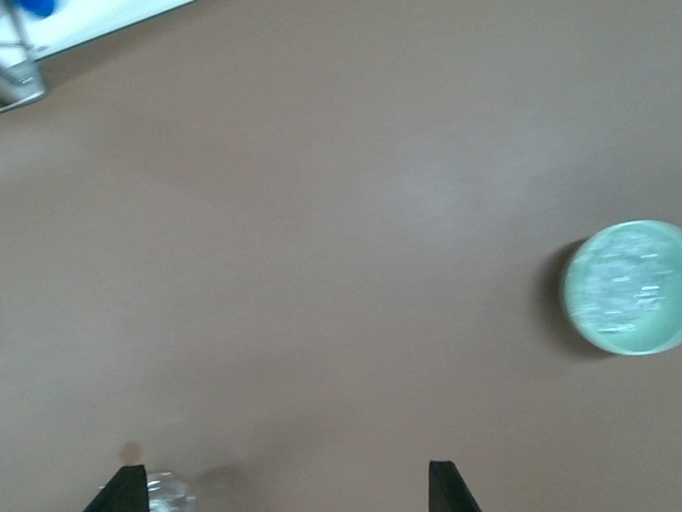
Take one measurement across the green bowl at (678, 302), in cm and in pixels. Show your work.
Real size ≈ 13.6 cm
Edges: (631, 221), (641, 354)
Size in the image = sqrt((641 - 631)^2 + (354 - 221)^2) = 133 px
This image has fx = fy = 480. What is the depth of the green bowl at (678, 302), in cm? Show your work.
Depth = focal length * real size / size in the image = 480 * 13.6 / 133 = 49.1 cm
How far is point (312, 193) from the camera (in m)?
0.526
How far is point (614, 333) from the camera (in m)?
0.501
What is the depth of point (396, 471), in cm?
54.0
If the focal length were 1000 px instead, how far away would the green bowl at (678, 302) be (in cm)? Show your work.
Depth = focal length * real size / size in the image = 1000 * 13.6 / 133 = 102.3 cm
